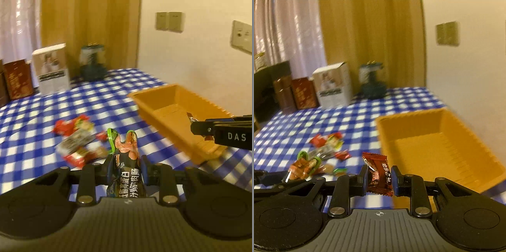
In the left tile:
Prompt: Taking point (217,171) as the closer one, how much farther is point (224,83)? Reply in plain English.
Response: The depth gap between point (217,171) and the farther point (224,83) is 118 millimetres.

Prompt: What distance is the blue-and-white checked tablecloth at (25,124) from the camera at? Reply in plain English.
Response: The distance from the camera to the blue-and-white checked tablecloth at (25,124) comes out to 371 millimetres.

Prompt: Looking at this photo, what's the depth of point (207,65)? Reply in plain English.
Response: Point (207,65) is at a depth of 415 millimetres.

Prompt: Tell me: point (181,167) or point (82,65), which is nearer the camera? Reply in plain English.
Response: Of point (181,167) and point (82,65), nearest the camera position is point (181,167).

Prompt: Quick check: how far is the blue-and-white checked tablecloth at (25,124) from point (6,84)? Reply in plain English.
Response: A straight line from the blue-and-white checked tablecloth at (25,124) to point (6,84) would be 266 millimetres long.

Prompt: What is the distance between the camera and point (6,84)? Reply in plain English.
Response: From where the picture was taken, point (6,84) is about 437 millimetres away.

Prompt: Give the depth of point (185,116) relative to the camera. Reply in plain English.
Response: Point (185,116) appears at a camera distance of 424 millimetres.

